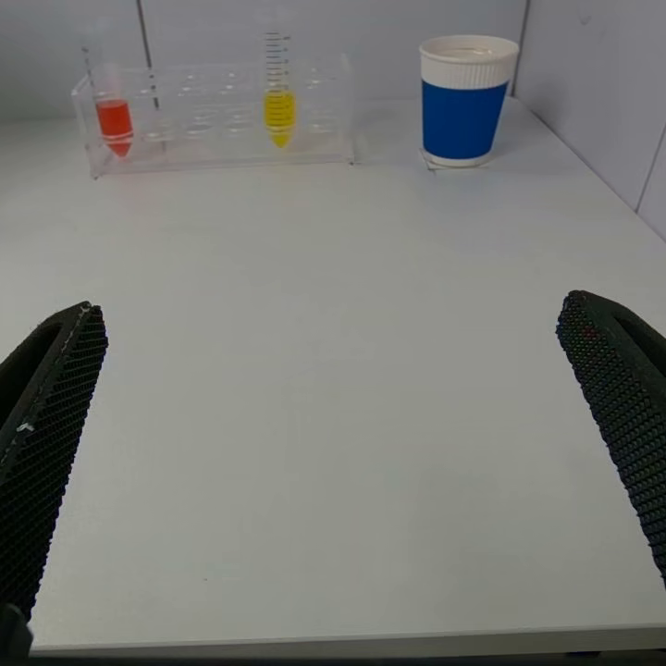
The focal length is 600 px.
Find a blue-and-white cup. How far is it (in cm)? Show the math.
Pixel: (468, 61)
Opposite edges: (422, 101), (502, 101)
Apparent span = 502 − 422 = 80 px
Real span ≈ 6.4 cm
Distance from the camera = focal length × real span / apparent span = 600 × 6.4 / 80 = 48.0 cm
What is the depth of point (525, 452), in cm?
27.5
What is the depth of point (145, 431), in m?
0.296
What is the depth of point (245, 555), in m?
0.241
